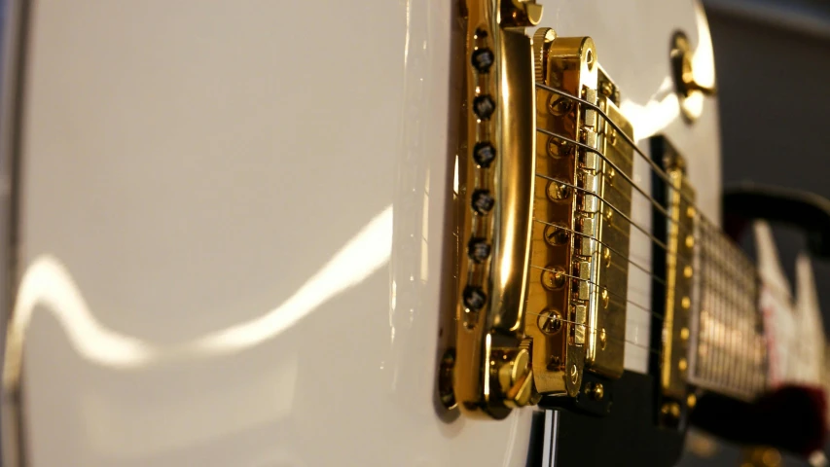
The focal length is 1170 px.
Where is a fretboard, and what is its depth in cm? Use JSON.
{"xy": [726, 320], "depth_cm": 38.2}
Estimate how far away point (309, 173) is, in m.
0.21
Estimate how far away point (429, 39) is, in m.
0.23
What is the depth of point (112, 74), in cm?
19.2
